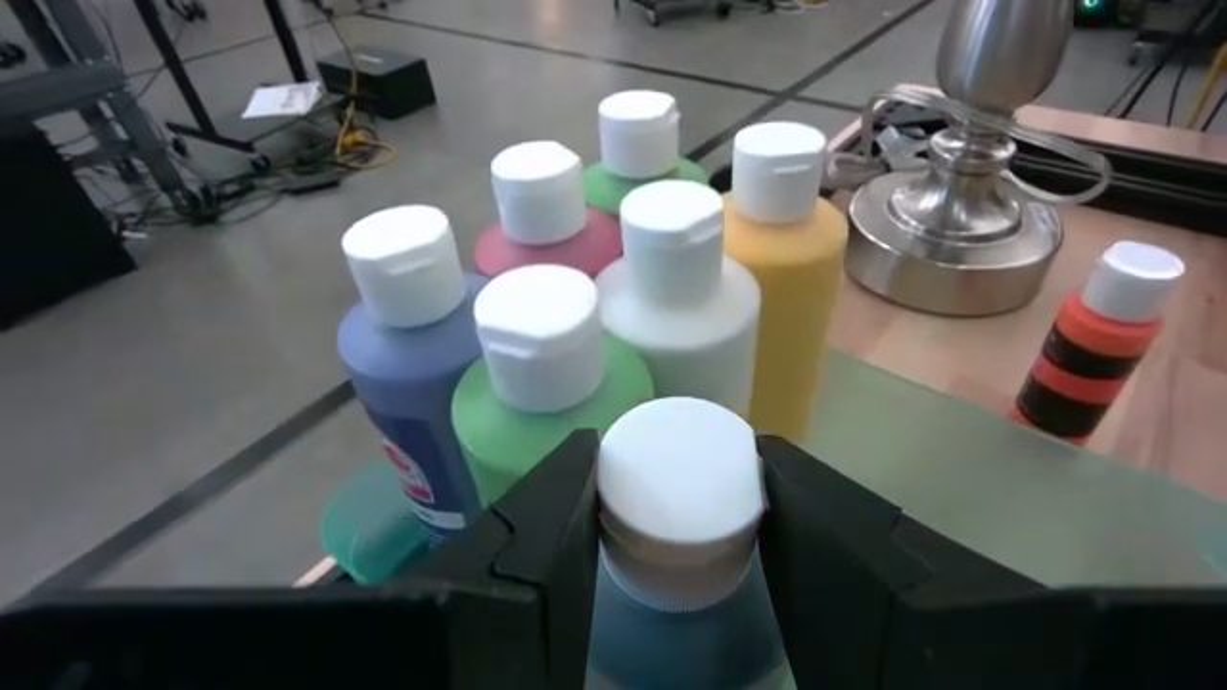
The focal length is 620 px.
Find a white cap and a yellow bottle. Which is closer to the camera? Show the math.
White cap: pixel (397, 246), depth ≈ 15.2 cm
Yellow bottle: pixel (787, 229), depth ≈ 19.0 cm
Compare the depths: 15.2 < 19.0
Answer: white cap
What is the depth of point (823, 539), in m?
0.075
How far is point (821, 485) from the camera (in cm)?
8.3
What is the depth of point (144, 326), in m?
1.862
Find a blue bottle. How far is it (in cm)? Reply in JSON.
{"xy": [407, 336], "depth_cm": 16.2}
